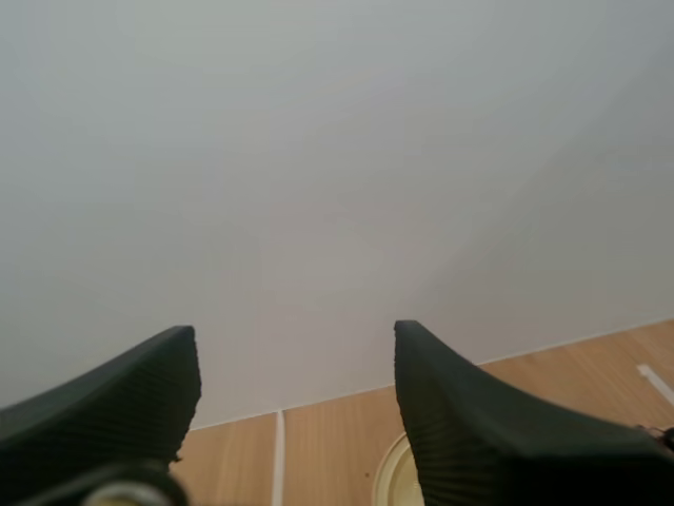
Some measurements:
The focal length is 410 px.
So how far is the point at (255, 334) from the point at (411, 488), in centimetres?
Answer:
About 23.7 centimetres, straight-line.
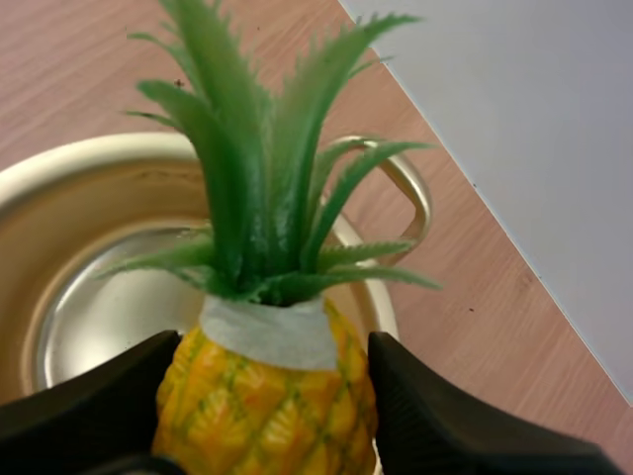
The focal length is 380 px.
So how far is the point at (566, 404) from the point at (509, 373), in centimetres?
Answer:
About 5.4 centimetres, straight-line.
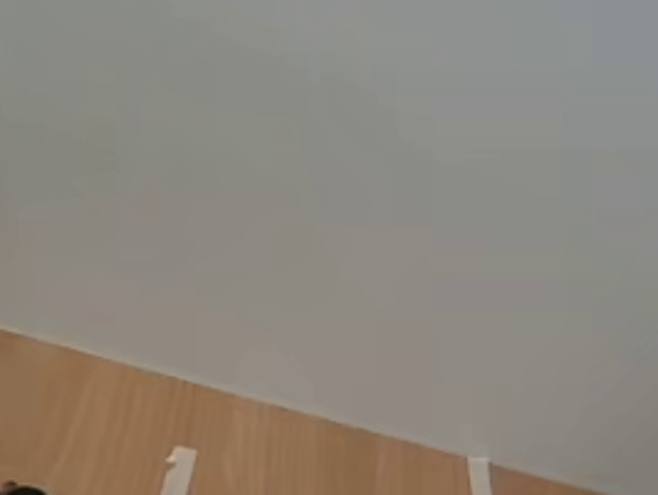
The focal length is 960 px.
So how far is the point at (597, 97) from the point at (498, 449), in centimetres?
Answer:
About 20.5 centimetres, straight-line.
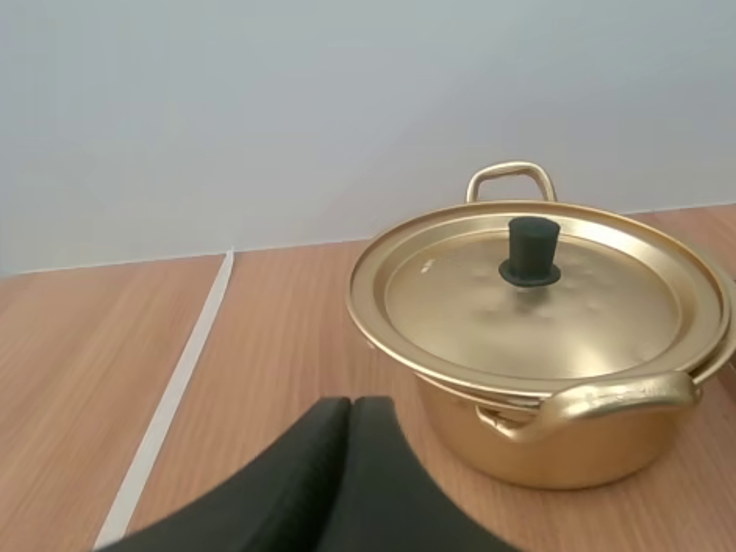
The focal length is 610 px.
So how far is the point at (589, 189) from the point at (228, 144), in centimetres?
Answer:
About 28.0 centimetres, straight-line.
